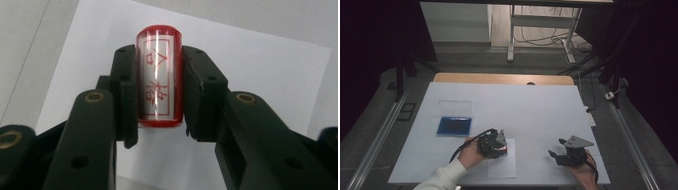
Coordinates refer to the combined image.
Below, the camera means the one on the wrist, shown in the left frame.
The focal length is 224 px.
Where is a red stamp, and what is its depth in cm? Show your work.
Position in the image: (158, 77)
Endpoints: (158, 25), (158, 126)
Span in the image = 126 − 25 = 101 px
Real span ≈ 4.8 cm
Distance from the camera = focal length × real span ÷ span in the image = 224 × 4.8 ÷ 101 = 10.6 cm
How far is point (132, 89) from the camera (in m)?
0.084
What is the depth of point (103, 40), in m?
0.143
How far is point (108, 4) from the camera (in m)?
0.148
